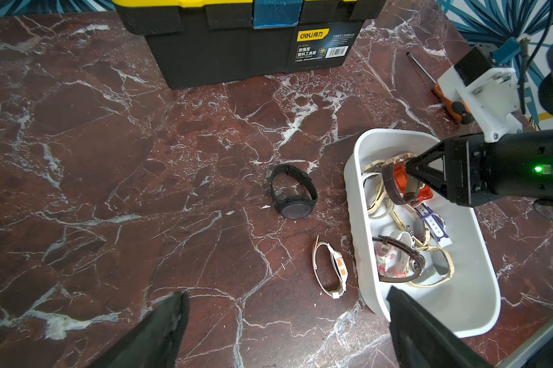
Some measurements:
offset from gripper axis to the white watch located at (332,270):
right: 6.1 centimeters, down: 14.4 centimeters
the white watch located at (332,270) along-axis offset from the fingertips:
14.2 centimeters
